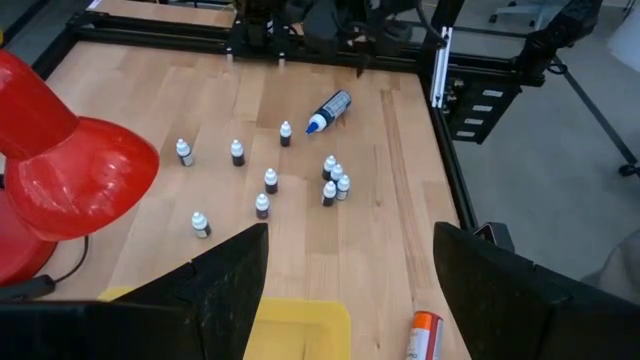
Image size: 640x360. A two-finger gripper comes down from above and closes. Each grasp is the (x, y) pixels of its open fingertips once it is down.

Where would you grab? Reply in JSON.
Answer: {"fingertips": [[274, 138], [296, 139]]}

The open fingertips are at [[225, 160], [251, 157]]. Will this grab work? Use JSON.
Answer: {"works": true}

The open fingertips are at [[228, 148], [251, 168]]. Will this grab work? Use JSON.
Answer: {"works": true}

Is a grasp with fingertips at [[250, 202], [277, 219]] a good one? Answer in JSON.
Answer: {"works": true}

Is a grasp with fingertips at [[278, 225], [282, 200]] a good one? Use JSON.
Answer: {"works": false, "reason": "misses"}

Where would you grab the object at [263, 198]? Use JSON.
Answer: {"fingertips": [[249, 212], [276, 210]]}

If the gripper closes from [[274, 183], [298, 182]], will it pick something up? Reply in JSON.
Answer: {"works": false, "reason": "finger_hits_object"}

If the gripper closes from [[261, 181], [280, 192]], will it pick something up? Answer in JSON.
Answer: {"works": true}

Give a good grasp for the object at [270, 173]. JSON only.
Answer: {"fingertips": [[259, 187], [284, 186]]}

